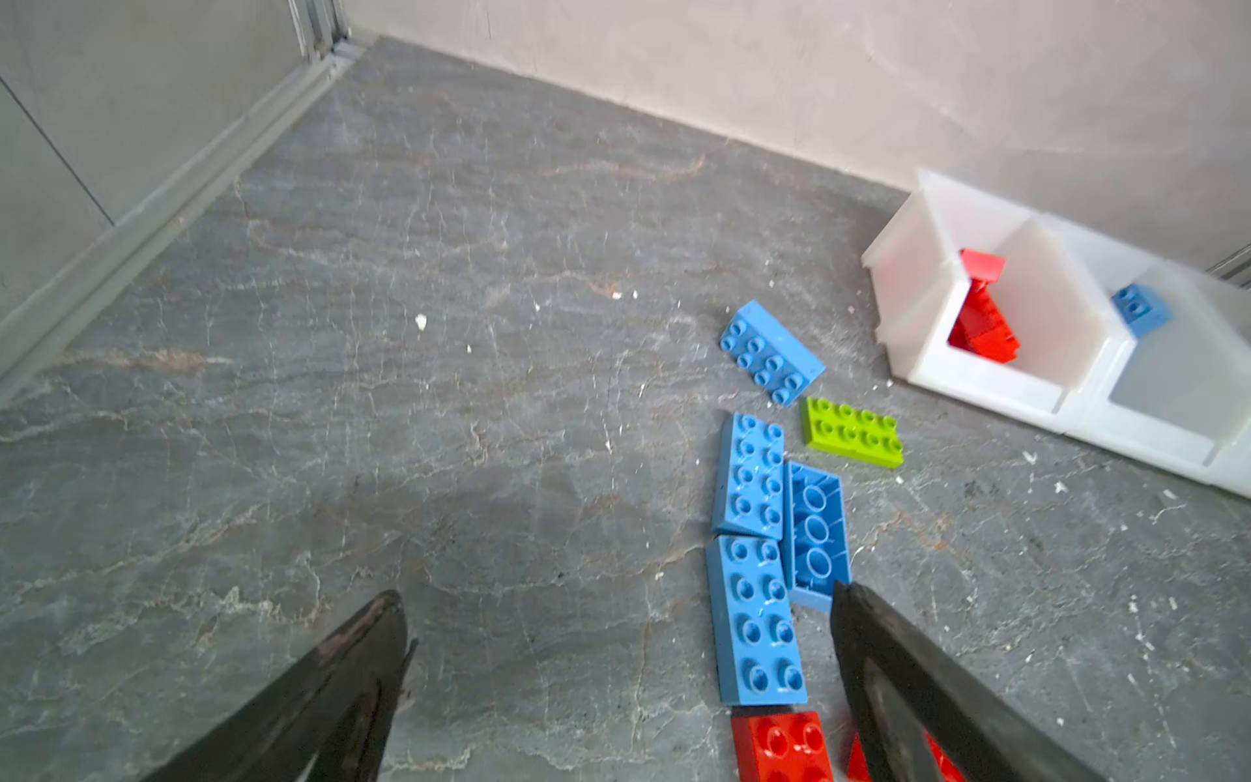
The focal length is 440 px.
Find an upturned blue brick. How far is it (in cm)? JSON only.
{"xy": [815, 535], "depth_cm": 23.5}
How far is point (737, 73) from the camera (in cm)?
47.8
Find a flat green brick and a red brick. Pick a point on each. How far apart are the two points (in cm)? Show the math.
Flat green brick: at (852, 434), depth ≈ 28.0 cm
Red brick: at (782, 745), depth ≈ 17.3 cm
Offset in the image plane ≈ 13.1 cm
Depth offset = 28.0 - 17.3 = 10.7 cm
Distance = √(offset in the image plane² + depth offset²) = √(13.1² + 10.7²) = 16.9 cm
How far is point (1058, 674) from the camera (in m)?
0.237
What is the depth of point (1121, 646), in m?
0.255
